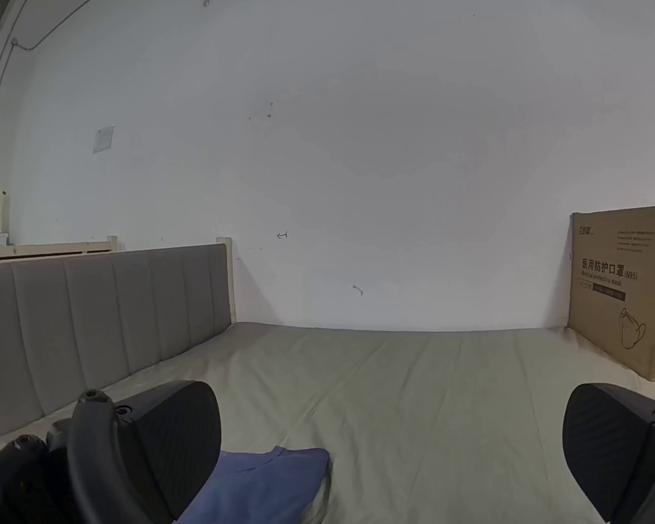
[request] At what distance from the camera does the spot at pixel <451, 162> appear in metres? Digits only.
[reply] 1.126
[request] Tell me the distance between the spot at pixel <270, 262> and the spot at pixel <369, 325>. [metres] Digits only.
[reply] 0.509
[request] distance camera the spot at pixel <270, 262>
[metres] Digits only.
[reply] 1.378
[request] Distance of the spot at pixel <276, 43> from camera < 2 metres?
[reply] Yes.
